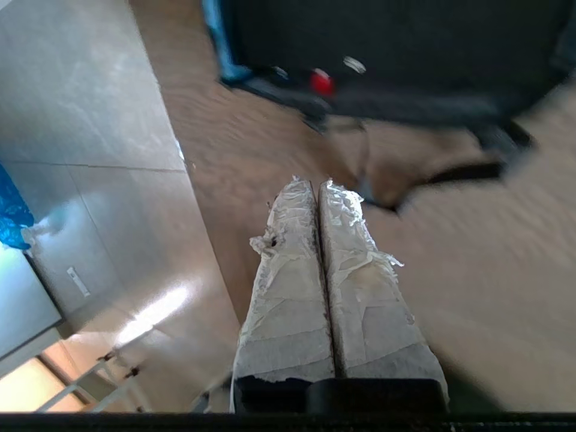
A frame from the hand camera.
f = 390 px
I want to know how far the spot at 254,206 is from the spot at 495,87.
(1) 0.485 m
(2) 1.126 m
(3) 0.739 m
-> 1
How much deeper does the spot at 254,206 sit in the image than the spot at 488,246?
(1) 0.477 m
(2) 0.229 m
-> 2
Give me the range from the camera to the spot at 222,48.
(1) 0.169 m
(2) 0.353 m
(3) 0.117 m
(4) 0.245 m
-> 2
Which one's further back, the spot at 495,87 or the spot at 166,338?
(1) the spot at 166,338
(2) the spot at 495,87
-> 1
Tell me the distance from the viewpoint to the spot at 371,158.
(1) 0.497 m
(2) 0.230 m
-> 1
